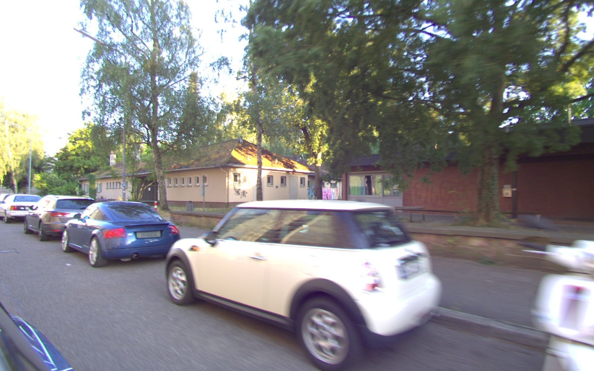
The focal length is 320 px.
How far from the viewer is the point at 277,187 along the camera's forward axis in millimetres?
27418

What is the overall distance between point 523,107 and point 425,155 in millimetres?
7983

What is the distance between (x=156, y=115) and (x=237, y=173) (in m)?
9.84

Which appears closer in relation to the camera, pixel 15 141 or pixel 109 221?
pixel 109 221

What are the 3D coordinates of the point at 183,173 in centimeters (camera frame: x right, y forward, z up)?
(-1014, 2830, 107)

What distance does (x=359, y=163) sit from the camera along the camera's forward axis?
409 inches

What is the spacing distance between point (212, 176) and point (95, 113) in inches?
366

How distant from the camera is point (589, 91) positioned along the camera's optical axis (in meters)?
9.36

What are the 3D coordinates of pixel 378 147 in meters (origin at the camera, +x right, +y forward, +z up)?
(3.43, 13.42, 1.57)

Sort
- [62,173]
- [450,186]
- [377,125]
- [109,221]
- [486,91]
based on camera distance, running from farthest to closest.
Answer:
[62,173] → [450,186] → [377,125] → [109,221] → [486,91]

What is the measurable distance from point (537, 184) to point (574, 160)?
181 cm

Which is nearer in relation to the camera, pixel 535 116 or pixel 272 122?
pixel 535 116

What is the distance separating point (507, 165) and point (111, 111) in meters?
18.8

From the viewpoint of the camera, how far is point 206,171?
84.6 feet

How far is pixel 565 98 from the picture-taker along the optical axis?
7313mm

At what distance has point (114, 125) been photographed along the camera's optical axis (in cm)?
1771

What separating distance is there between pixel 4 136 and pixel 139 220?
5699 centimetres

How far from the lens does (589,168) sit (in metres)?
15.1

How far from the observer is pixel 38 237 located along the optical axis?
1005 centimetres

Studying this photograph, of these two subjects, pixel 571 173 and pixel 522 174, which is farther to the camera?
pixel 522 174

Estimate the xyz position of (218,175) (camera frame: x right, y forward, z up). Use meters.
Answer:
(-6.12, 24.68, 0.73)

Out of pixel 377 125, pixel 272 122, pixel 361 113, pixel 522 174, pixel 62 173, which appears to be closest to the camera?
pixel 361 113

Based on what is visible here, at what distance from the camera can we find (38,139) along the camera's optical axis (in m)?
54.4
